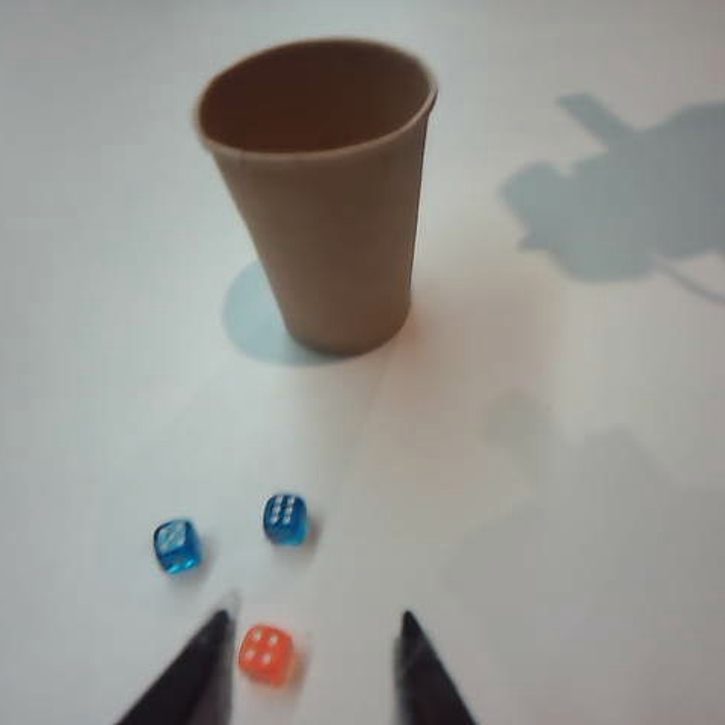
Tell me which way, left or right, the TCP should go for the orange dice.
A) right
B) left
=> B
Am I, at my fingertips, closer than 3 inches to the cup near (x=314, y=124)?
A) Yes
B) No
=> B
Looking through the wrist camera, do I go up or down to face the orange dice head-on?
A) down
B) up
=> A
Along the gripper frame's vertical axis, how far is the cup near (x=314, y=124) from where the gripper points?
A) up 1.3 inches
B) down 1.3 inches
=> A
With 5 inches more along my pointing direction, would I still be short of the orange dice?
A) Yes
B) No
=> B
